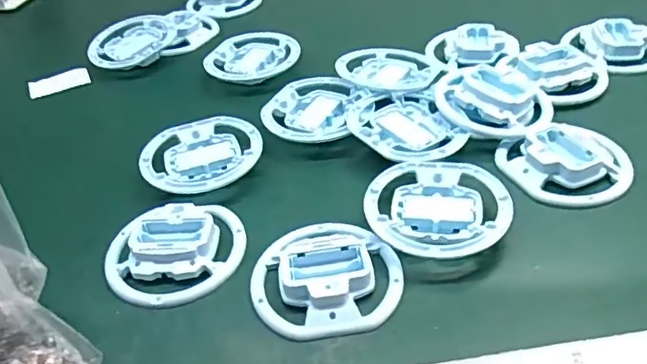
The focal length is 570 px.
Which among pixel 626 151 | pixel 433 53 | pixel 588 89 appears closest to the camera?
pixel 626 151

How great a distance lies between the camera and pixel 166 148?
534 mm

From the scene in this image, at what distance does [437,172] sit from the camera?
468 mm

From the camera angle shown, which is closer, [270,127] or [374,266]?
[374,266]

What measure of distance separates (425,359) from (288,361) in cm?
8.5

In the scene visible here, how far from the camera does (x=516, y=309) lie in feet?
1.262

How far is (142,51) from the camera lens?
0.692 m

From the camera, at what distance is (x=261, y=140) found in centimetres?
52.5

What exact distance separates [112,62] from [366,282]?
0.466 metres

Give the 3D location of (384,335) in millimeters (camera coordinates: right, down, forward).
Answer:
(39, 99, 370)

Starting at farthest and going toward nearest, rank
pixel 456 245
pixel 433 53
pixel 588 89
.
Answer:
pixel 433 53
pixel 588 89
pixel 456 245

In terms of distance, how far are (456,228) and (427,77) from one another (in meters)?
0.206

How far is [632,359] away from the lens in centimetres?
32.9

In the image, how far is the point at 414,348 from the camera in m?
0.362

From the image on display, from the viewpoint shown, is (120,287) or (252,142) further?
(252,142)

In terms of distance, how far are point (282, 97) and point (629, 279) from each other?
1.143 feet

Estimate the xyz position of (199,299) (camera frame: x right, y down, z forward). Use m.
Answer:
(-0.088, 0.084, 0.409)

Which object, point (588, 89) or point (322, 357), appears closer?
point (322, 357)

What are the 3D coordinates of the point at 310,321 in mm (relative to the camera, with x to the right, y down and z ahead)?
(-8, 91, 375)

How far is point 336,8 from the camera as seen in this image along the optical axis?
33.81 inches

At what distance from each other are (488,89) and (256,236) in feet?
0.821

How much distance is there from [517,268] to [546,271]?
0.020 m

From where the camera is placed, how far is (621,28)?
2.100 ft
